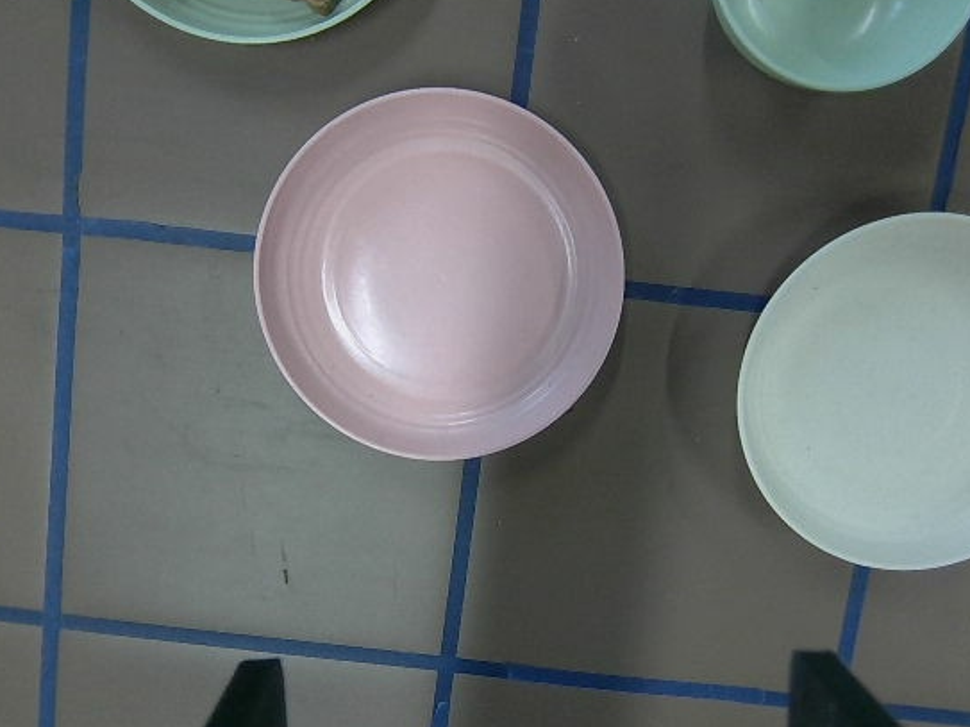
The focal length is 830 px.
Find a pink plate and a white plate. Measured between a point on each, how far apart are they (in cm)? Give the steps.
Pink plate: pixel (438, 272), depth ≈ 47.3 cm
White plate: pixel (894, 393), depth ≈ 47.7 cm
Gap in the image plane ≈ 27.2 cm
Depth gap = 47.7 − 47.3 = 0.4 cm
Straight-line distance = √(gap in the image plane² + depth gap²) = √(27.2² + 0.4²) = 27.2 cm
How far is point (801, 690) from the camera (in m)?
0.142
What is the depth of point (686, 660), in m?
0.508
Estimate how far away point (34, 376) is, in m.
0.482
